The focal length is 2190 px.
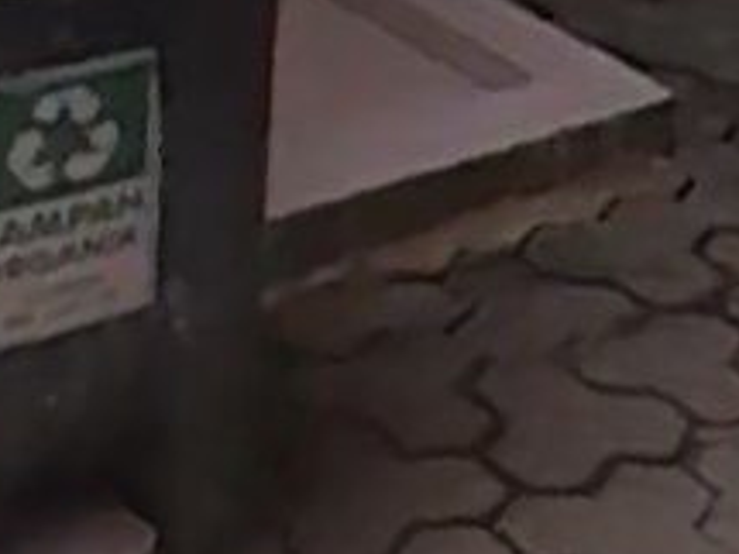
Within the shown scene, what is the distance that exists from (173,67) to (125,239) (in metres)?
0.14

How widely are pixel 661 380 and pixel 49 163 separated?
29.19 inches

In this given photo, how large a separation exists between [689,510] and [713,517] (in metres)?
0.02

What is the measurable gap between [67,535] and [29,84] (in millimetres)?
356

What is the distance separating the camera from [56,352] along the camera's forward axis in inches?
61.43

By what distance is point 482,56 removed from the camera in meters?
2.59

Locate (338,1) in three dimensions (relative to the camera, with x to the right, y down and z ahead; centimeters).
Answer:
(-4.1, -36.6, 290.7)

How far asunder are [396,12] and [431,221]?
1.609 ft

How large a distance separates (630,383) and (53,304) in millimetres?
682

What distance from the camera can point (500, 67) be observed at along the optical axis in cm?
253.8

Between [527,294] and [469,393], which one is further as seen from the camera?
[527,294]

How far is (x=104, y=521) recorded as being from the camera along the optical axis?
1.63 metres

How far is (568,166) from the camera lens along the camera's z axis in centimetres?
228.0

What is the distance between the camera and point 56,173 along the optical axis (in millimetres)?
1478

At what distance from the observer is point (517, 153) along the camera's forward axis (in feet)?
7.64

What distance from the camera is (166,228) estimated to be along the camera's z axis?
1.58 meters

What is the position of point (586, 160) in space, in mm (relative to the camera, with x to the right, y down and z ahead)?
(228, -123, 2291)

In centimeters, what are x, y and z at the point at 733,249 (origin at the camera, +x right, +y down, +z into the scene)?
(42.7, -3.2, 255.0)

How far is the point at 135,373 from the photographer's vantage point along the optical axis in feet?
5.26
